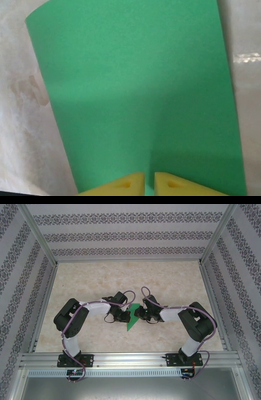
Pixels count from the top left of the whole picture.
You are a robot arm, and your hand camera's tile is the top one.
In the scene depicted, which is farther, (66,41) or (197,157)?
(66,41)

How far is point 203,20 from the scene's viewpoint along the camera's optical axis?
6.6cm

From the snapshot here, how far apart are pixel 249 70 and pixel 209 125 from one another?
0.021m

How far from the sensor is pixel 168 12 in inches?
2.91

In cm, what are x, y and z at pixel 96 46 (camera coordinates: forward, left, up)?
(10.2, 1.4, 2.2)

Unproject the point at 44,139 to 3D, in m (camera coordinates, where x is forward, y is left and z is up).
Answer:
(0.161, 0.057, -0.027)

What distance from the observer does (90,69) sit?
0.108 meters

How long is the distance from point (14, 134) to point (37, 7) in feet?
0.381

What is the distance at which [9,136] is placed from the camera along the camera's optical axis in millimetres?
211

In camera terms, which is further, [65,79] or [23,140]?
[23,140]

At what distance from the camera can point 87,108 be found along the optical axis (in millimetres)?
117

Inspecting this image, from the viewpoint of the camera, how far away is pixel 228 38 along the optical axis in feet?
0.208

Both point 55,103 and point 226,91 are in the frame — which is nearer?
point 226,91

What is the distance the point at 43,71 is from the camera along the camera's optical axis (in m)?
0.141

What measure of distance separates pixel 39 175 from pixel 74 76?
0.100 meters

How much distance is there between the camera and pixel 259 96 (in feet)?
0.198

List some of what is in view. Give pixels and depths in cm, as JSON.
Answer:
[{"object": "sheet", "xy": [138, 81], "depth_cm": 8.9}]

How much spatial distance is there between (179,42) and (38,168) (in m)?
0.151
